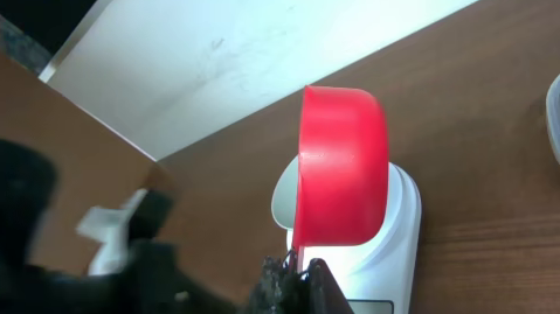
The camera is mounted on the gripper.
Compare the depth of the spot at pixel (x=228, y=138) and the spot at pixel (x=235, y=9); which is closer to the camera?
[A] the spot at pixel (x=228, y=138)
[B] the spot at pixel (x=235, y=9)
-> [B]
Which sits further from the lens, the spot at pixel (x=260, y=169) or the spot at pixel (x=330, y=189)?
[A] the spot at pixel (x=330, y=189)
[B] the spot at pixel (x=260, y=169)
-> [B]
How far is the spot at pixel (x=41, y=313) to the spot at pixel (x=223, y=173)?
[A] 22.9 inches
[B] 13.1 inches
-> [A]
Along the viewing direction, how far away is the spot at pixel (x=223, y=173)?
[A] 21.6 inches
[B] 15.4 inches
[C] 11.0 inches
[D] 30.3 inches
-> [D]
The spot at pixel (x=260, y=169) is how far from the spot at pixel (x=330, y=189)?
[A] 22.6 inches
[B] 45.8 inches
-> [A]
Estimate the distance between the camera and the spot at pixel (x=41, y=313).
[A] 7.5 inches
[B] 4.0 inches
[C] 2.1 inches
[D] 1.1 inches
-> [A]
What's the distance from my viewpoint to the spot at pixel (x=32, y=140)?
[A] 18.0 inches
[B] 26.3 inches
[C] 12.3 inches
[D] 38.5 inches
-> [D]
